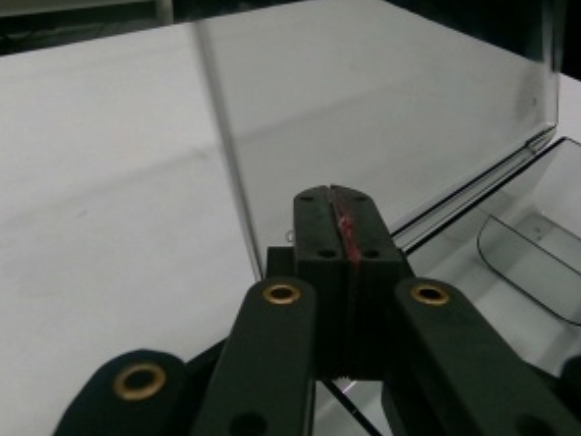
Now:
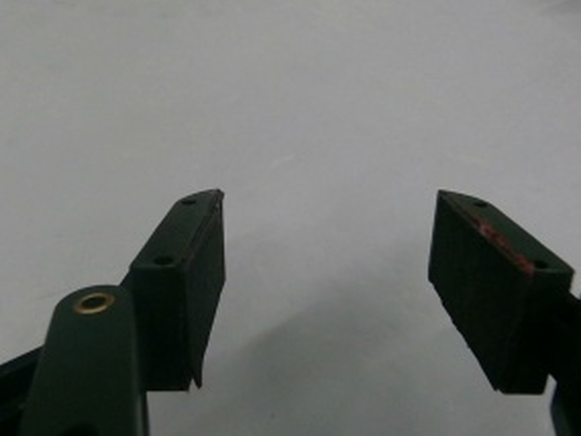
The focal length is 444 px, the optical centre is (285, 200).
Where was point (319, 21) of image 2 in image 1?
out of view
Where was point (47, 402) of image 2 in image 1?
on the gripper
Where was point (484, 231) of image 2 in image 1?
on the gripper
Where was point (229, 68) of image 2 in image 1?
out of view
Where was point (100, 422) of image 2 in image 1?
on the gripper
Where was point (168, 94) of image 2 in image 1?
out of view
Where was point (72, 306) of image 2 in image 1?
on the gripper
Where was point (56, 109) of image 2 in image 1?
out of view
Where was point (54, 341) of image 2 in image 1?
on the gripper
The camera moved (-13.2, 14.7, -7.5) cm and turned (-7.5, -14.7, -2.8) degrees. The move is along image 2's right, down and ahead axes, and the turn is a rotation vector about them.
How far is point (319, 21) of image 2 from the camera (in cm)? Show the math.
Same point in image 1: out of view, so can't triangulate
Depth ≈ 23.1 cm
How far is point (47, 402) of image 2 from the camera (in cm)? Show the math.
Same point in image 1: it moves with the camera, so can't triangulate
Depth ≈ 5.0 cm
